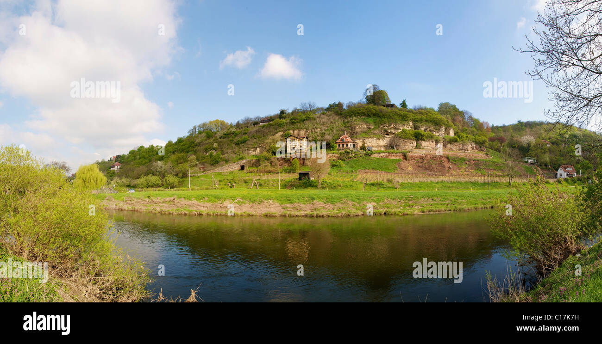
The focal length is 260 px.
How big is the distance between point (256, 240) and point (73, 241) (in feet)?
40.4

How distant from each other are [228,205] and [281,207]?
23.2ft

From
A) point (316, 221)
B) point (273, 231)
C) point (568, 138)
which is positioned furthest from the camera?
point (316, 221)

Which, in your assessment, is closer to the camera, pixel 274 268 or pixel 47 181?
pixel 47 181

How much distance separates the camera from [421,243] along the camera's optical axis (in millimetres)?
19078

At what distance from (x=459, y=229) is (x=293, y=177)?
111ft

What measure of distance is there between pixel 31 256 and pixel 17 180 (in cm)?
295

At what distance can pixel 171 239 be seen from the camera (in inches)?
824

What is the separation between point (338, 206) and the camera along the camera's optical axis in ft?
107

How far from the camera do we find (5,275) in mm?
7090

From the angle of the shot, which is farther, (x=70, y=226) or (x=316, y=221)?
(x=316, y=221)

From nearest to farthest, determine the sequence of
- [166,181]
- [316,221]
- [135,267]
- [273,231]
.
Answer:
[135,267] < [273,231] < [316,221] < [166,181]

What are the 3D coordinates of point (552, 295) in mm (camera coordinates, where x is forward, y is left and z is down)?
(7625, -7498, 3677)

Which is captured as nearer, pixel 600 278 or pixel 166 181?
pixel 600 278

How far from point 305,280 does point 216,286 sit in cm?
426

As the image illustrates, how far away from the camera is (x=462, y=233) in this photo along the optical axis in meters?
22.4

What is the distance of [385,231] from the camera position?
2284 centimetres

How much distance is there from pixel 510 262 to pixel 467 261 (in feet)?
8.68

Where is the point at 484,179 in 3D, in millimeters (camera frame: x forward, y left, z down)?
(55656, -39929, 1662)

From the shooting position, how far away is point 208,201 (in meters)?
35.7

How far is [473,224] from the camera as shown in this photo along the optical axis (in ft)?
86.1

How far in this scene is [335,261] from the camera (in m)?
15.6
